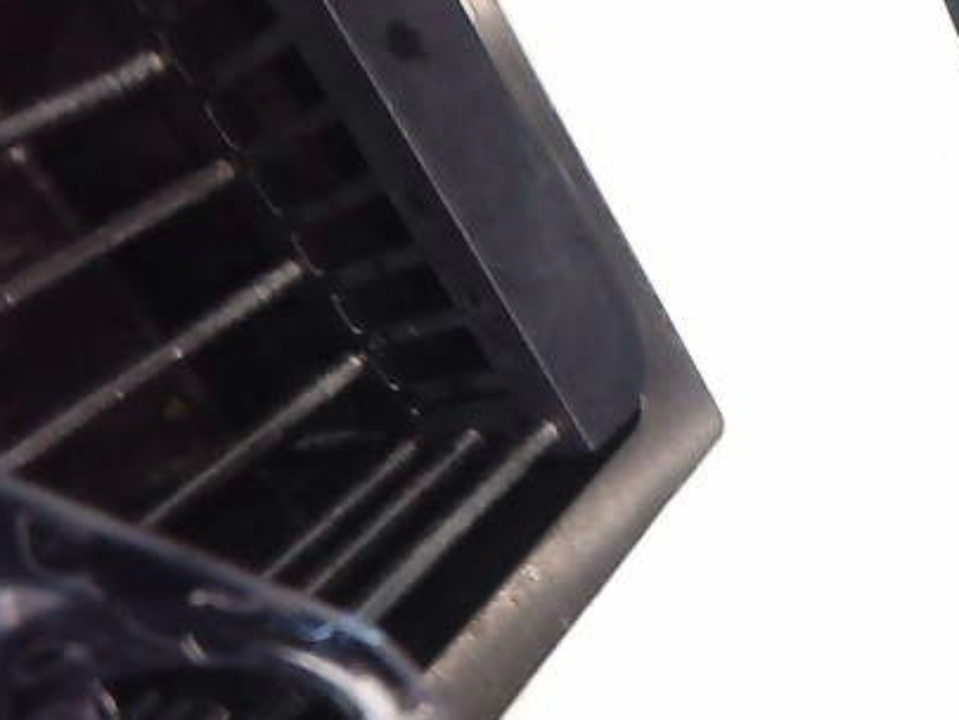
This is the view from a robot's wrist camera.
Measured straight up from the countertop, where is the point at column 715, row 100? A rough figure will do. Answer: It's 0cm up.
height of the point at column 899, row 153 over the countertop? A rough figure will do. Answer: Its height is 3cm.
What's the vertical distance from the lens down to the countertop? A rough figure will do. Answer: It's 21cm up.
